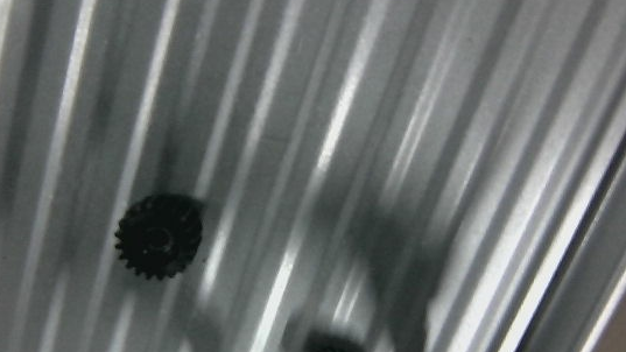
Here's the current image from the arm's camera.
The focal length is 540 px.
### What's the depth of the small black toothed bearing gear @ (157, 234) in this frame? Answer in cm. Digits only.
14.2

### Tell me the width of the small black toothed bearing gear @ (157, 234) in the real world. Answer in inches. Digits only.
0.9

